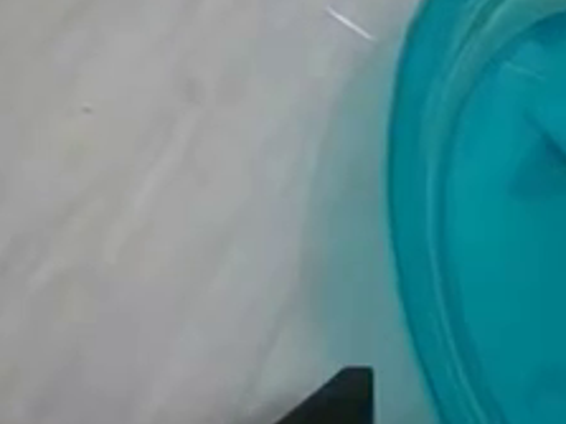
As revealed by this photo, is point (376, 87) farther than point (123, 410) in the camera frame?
Yes

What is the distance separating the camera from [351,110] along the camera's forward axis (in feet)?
0.432

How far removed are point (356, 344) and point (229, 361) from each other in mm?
18

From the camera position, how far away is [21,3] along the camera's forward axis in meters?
0.124

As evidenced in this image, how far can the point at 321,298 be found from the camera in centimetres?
11.7

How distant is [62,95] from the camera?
120 millimetres

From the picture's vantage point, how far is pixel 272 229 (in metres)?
0.121

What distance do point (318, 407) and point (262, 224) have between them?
37mm

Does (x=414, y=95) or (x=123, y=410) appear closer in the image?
(x=123, y=410)

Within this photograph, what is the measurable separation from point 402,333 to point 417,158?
0.094 ft

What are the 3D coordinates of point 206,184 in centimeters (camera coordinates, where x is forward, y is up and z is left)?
(12.1, 0.4, 1.0)

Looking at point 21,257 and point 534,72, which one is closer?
point 21,257

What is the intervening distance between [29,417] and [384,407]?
4.6 centimetres

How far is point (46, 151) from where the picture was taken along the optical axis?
116 mm

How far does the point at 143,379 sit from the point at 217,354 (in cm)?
1.0

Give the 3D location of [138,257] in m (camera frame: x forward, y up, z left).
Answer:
(0.114, -0.006, 0.019)

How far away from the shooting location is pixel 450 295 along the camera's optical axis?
0.122m

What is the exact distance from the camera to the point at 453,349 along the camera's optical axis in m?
0.119

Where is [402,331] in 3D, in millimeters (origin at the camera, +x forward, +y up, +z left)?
(118, -17, -18)

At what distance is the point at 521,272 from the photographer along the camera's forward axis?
0.128 meters

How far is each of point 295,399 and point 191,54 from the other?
55mm
